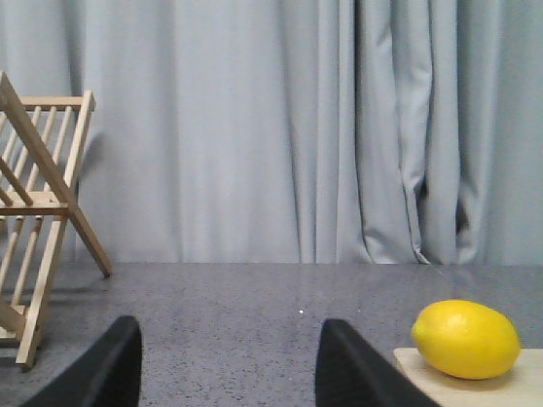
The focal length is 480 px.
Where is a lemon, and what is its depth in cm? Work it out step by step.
Location: (461, 336)
Edges: (448, 374), (483, 305)
Apparent size = √((483 - 448)² + (374 - 305)²) = 77 px
Physical size ≈ 6.3 cm
Depth = focal length · physical size / apparent size = 480 · 6.3 / 77 = 39.3 cm
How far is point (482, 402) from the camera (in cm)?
37.7
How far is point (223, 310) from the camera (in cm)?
60.4
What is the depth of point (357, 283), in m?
0.69
